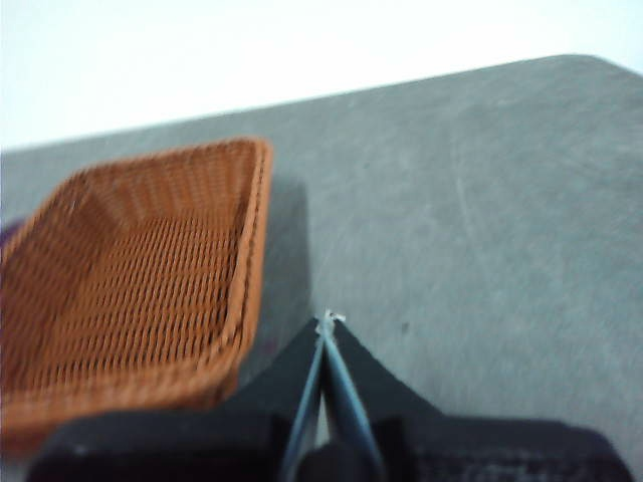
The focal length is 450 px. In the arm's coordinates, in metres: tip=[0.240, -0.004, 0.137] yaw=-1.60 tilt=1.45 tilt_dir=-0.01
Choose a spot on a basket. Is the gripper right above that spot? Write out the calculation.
Basket: at (132, 291)
Where the gripper would land: below the image
Offset right in the image ~ -0.170 m
Offset up in the image ~ 0.195 m
Image right, in the arm's axes = (cos(yaw), sin(yaw)) = (cos(-1.60), sin(-1.60)) = (-0.029, -1.000)
Image up, in the arm's axes = (-sin(yaw), cos(yaw)) = (1.000, -0.029)
Move = offset right * image right + offset up * image up = -0.170 * (-0.029, -1.000) + 0.195 * (1.000, -0.029) = (0.200, 0.164) m
Goal = tip + move = (0.240, -0.004) + (0.200, 0.164) = (0.440, 0.160) m
Distance to move = sqrt(0.200**2 + 0.164**2) = 0.259 m
Lined up (within 0.02 m)? 0.259 >= 0.02, so no
